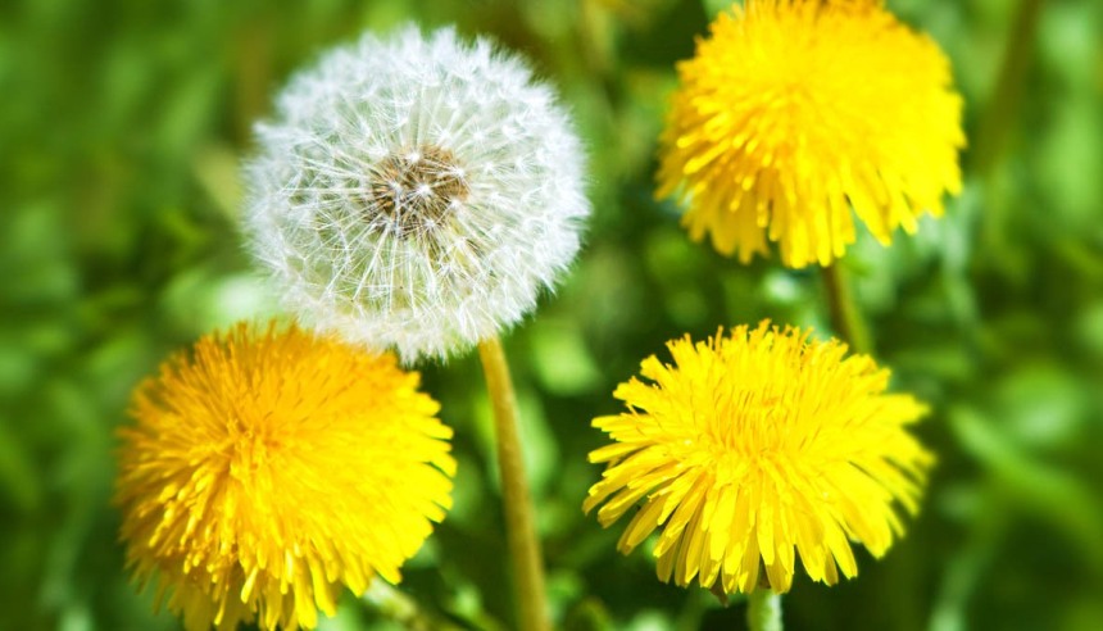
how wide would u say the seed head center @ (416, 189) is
Roughly 0.5 inches.
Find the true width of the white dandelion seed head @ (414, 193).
Roughly 1.7 inches.
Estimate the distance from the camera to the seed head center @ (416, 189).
Roughly 8.2 inches.
